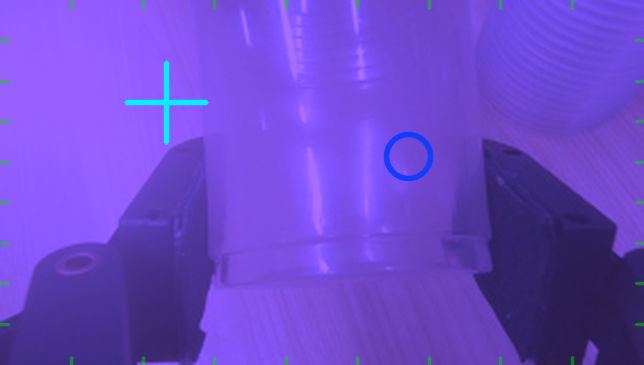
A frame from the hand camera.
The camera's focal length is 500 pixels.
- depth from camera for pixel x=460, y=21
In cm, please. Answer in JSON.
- {"value_cm": 8.5}
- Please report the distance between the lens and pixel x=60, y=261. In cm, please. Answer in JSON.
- {"value_cm": 6.6}
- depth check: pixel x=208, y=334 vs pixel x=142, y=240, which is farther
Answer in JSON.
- {"value": "pixel x=208, y=334"}
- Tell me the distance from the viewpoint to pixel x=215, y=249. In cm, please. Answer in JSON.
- {"value_cm": 8.4}
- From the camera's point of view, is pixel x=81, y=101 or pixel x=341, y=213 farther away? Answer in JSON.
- {"value": "pixel x=81, y=101"}
